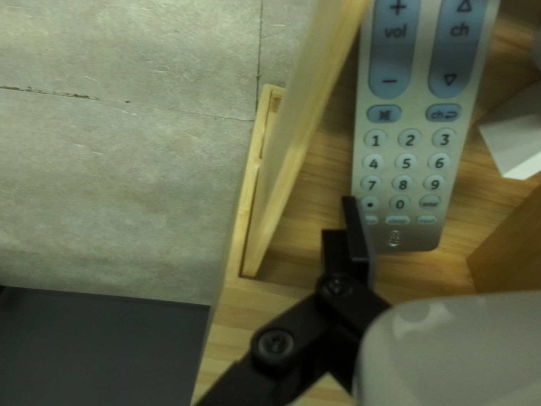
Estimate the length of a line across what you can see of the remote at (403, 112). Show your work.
Actual size: about 4.8 cm
Endpoints: (357, 101), (467, 128)
Apparent size = sqrt((467 - 357)^2 + (128 - 101)^2) = 113 px
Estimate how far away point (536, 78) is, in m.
0.18
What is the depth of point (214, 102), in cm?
30.1
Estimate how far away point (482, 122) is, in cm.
19.4
